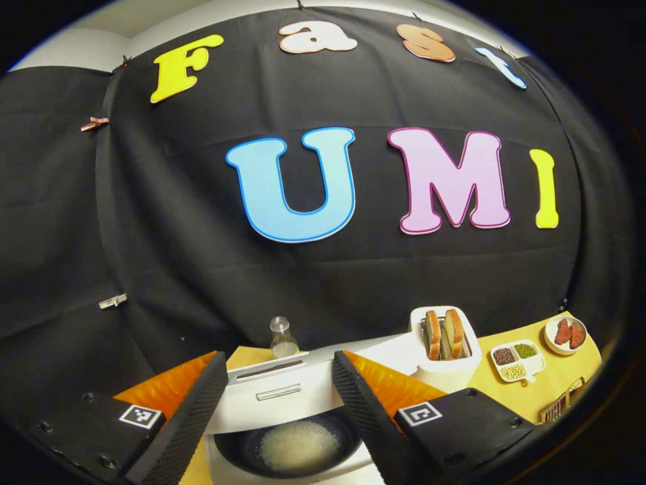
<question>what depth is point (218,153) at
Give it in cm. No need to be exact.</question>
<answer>54 cm or so.</answer>
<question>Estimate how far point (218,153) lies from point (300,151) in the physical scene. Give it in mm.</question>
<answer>Straight line: 216 mm.</answer>
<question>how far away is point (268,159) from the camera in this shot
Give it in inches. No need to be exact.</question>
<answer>Its depth is about 21 in.</answer>
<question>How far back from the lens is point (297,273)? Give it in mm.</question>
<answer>I'd say 588 mm.</answer>
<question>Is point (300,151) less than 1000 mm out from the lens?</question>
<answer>yes</answer>
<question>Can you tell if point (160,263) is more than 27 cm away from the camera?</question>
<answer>yes</answer>
